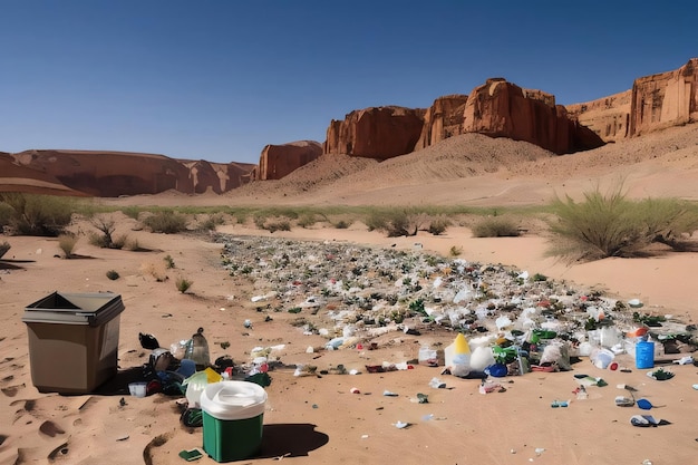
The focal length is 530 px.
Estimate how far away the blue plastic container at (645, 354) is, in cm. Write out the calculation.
Edge pixels: (644, 340), (644, 369)
Physical span ≈ 28.4 cm
Apparent span = 369 - 340 = 29 px
Distance from the camera = focal length × physical span / apparent span = 530 × 28.4 / 29 = 519.0 cm
